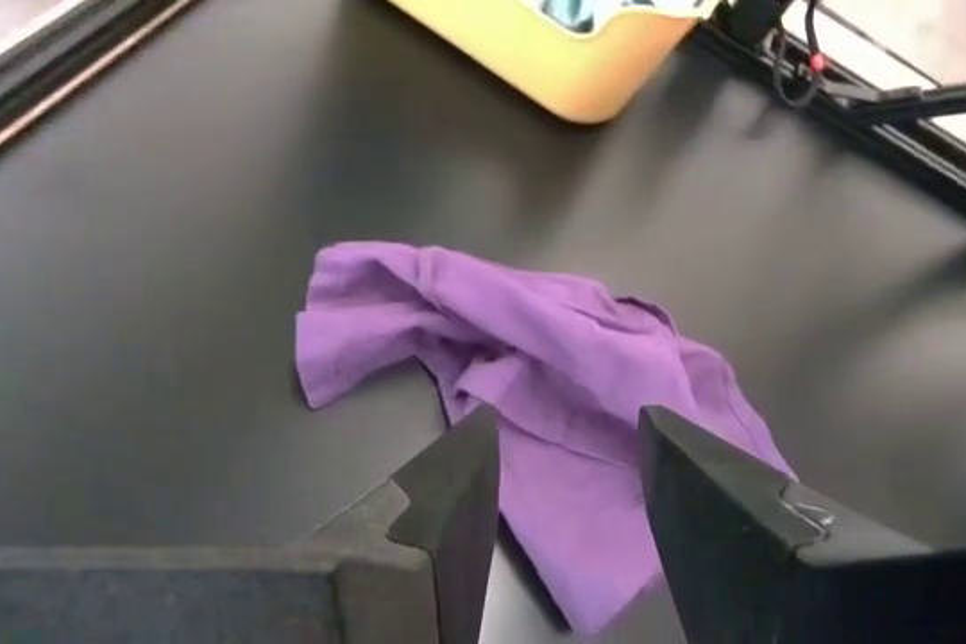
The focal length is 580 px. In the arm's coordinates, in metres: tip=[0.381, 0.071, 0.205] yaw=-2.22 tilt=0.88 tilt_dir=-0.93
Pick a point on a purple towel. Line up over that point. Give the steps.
Purple towel: at (532, 365)
Spot straight below the gripper: (407, 555)
Error right in the picture ≈ 0.055 m
Error up in the picture ≈ 0.096 m
Picture right, in the arm's axes = (cos(yaw), sin(yaw)) = (cos(-2.22), sin(-2.22)) = (-0.605, -0.797)
Picture up, in the arm's axes = (-sin(yaw), cos(yaw)) = (0.797, -0.605)
Move = error right * picture right + error up * picture up = 0.055 * (-0.605, -0.797) + 0.096 * (0.797, -0.605) = (0.043, -0.102) m
Target = tip + move = (0.381, 0.071) + (0.043, -0.102) = (0.424, -0.031) m
Distance to move = sqrt(0.043^2 + (-0.102)^2) = 0.111 m
Lined up before moving (within 0.02 m)? 0.111 >= 0.02, so no
